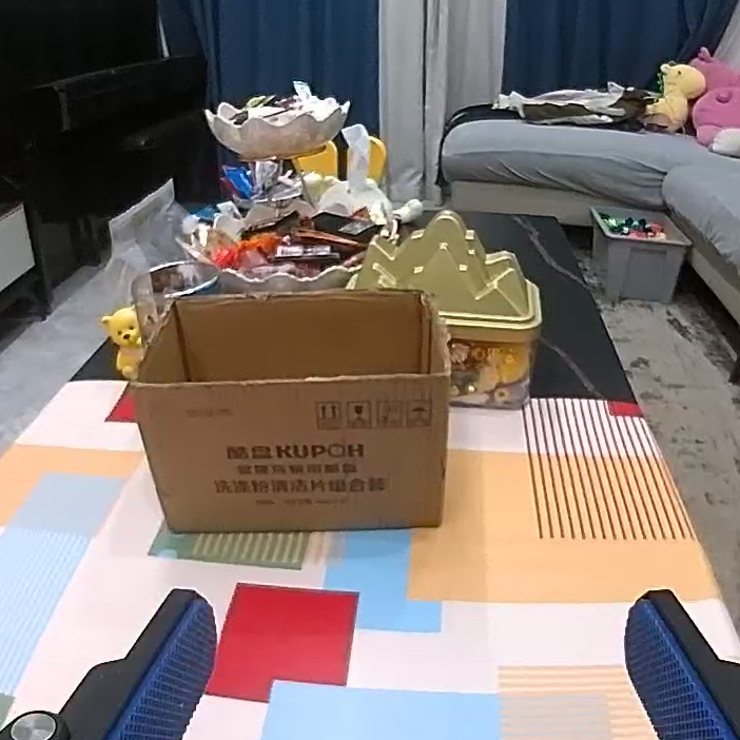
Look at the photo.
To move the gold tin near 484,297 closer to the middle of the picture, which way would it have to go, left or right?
left

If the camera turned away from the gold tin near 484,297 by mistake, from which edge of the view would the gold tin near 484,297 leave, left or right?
right

